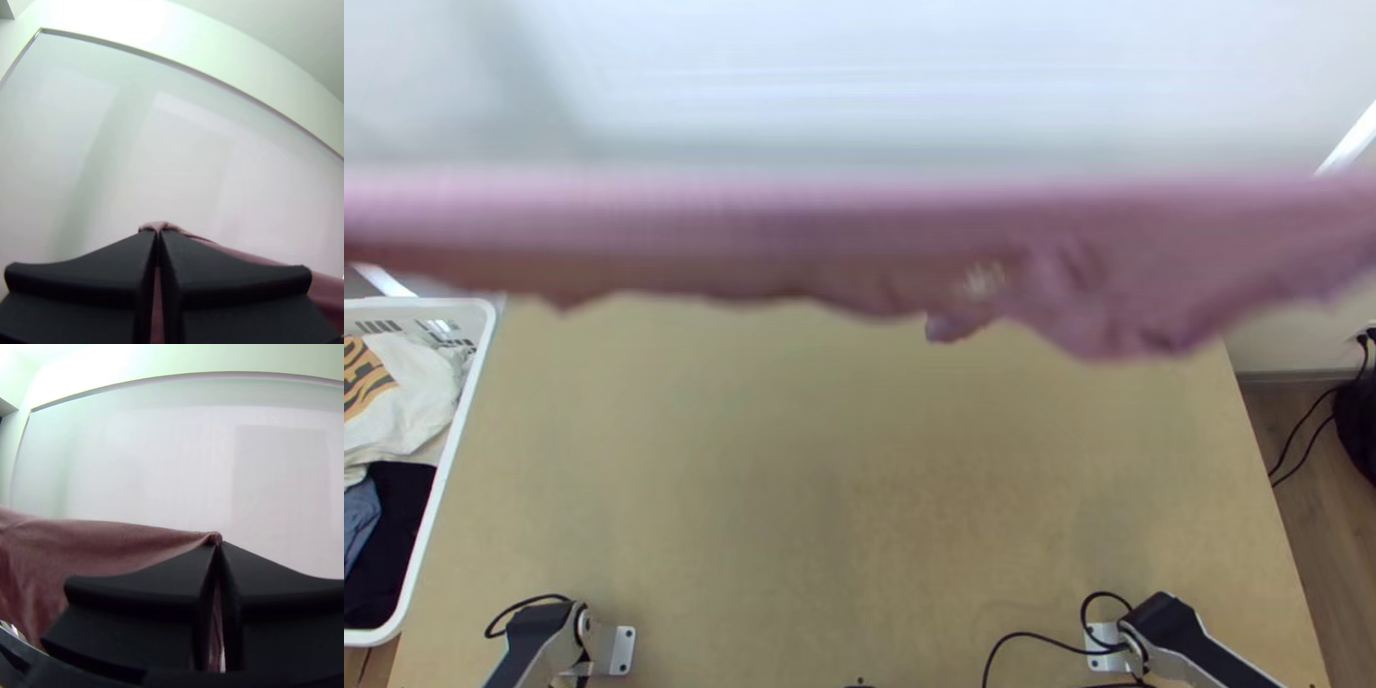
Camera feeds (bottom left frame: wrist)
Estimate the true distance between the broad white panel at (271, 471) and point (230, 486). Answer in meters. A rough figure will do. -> 0.15 meters
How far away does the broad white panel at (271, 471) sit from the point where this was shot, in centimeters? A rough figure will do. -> 66 centimeters
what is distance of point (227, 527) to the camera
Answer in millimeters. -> 688 millimeters
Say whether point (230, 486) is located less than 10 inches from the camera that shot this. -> no
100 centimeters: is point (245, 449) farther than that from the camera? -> no
